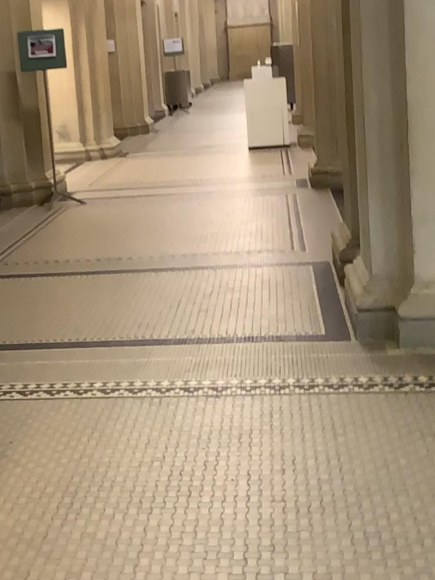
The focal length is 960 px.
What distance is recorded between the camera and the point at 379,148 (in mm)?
4623

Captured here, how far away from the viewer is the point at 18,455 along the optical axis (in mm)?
3666

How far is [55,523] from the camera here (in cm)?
314

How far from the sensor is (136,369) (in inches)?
181

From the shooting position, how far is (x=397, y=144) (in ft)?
15.0

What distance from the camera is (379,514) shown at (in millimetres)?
3126

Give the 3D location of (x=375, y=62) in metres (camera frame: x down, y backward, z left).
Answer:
(-1.07, -4.51, -0.75)

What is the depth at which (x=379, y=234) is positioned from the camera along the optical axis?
4739 millimetres

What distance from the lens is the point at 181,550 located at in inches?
116

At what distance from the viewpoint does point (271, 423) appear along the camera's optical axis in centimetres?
387
